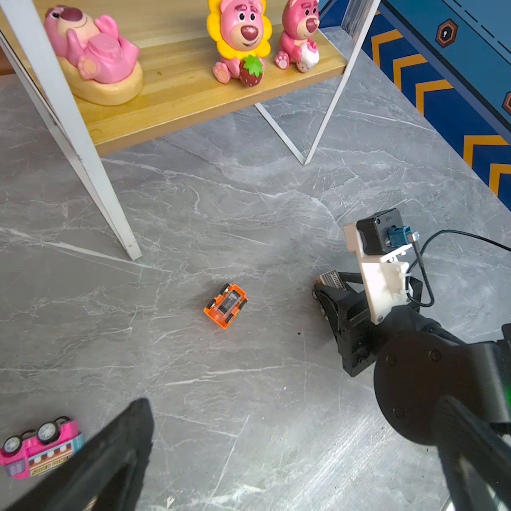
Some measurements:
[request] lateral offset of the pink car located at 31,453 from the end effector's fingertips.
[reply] left: 204 mm
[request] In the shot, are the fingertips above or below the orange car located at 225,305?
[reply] below
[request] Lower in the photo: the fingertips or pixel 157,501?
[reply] pixel 157,501
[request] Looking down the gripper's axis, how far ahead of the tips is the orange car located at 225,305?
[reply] approx. 192 mm
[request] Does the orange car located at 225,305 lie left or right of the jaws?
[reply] left
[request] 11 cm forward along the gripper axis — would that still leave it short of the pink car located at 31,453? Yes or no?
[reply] no
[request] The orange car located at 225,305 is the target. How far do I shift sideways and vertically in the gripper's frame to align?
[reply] left: 73 mm, down: 102 mm
